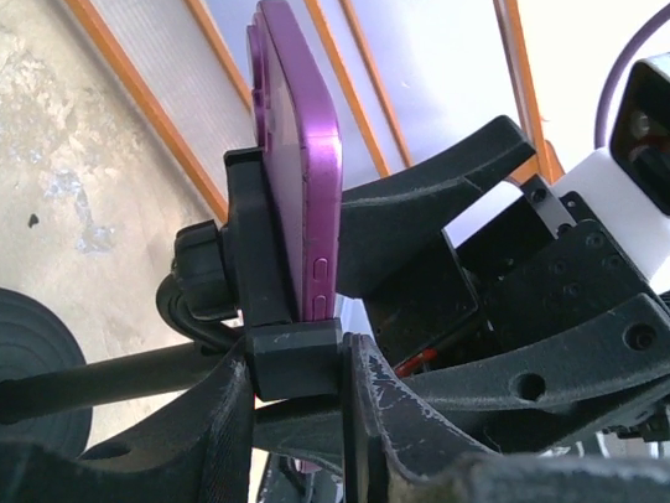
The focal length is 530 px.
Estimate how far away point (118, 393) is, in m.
0.225
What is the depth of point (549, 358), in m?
0.154
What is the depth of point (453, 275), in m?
0.213
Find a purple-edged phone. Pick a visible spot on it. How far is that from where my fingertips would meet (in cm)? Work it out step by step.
Where the fingertips would meet: pixel (310, 347), depth ≈ 14.8 cm
Purple-edged phone: pixel (296, 120), depth ≈ 10.2 cm
Forward = object depth − fingertip depth = 10.2 − 14.8 = -4.6 cm
Right of the fingertips ≈ 0.0 cm
Down from the fingertips ≈ -5.1 cm
Straight-line distance = √(forward² + right² + down²) = √((-4.6)² + 0.0² + (-5.1)²) = 6.9 cm
